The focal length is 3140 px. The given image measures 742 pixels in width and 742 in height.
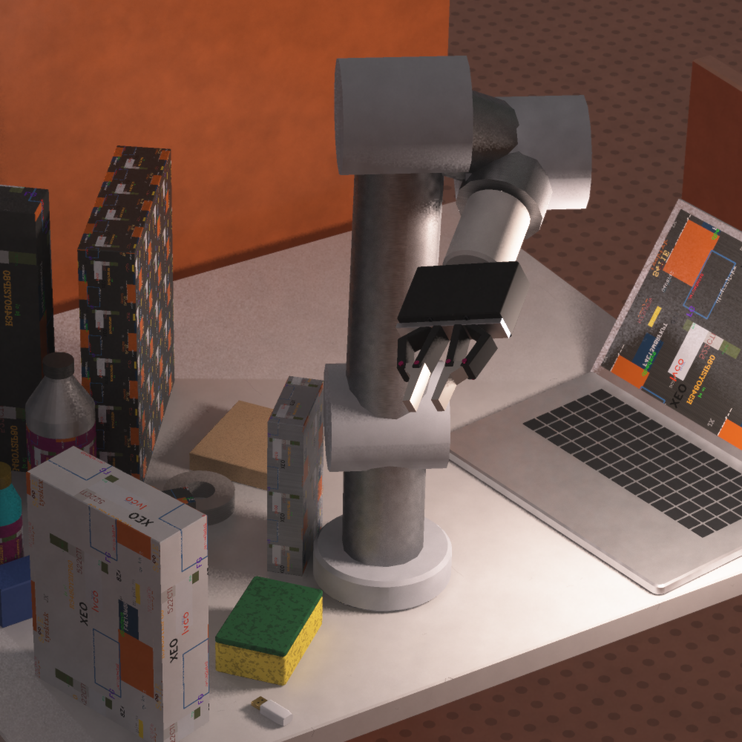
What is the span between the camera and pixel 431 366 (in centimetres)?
262.2

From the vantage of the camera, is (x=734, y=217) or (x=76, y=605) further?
(x=734, y=217)

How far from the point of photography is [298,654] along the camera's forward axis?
2.89m

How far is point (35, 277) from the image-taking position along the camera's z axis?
9.990 feet

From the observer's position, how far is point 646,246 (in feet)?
16.20

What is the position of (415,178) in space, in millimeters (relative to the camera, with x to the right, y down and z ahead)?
(38, -165, 2692)

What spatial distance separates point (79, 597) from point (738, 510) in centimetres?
70.6

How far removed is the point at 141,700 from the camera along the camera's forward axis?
109.36 inches

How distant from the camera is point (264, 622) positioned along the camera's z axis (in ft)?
9.47

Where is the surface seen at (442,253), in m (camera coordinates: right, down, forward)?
(0.081, -0.134, 3.570)

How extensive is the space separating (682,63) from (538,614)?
2676 millimetres

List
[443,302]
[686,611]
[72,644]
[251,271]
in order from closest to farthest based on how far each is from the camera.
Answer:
[443,302]
[72,644]
[686,611]
[251,271]

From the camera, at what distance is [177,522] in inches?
106.14

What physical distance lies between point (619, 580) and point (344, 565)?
269mm

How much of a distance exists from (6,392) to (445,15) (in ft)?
2.58

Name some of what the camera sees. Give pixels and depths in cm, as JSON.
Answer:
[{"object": "sponge", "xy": [268, 631], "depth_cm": 287.6}]

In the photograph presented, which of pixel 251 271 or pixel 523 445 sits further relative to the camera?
pixel 251 271

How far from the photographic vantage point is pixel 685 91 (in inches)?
213.07
